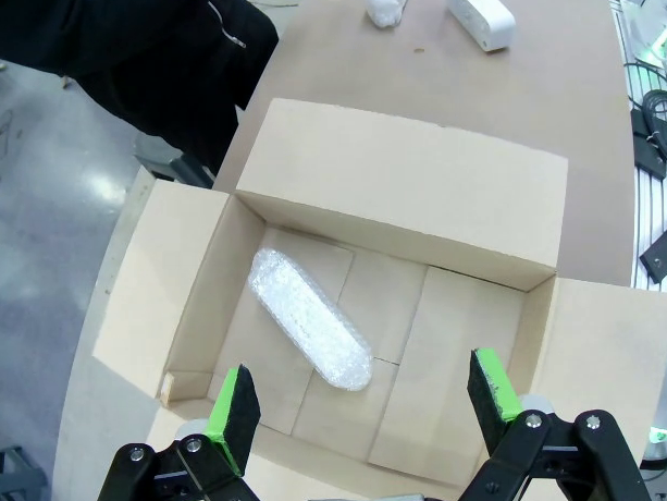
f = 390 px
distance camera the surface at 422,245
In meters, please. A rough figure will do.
about 0.40 meters
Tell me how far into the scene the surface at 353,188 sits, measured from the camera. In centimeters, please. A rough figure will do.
about 39 centimeters
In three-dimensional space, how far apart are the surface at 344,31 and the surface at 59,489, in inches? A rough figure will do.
about 87 inches
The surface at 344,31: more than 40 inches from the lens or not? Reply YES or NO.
NO
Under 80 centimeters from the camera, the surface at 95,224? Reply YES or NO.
NO
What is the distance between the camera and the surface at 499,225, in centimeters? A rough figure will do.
about 36 centimeters
